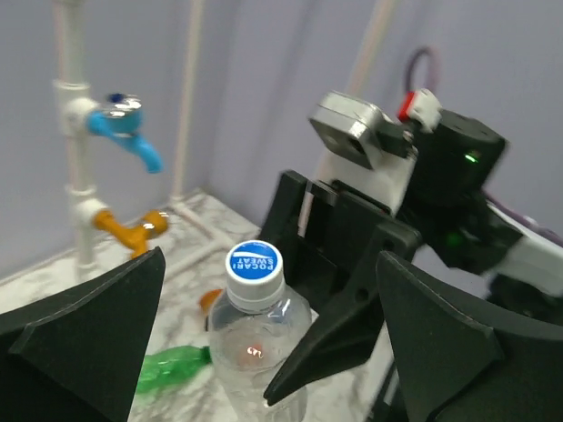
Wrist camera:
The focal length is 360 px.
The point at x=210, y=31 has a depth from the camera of eighty-three centimetres.
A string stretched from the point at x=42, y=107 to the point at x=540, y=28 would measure eighty-five centimetres.
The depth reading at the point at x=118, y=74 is sixty-nine centimetres.
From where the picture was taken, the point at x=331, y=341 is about twenty-one centimetres away.
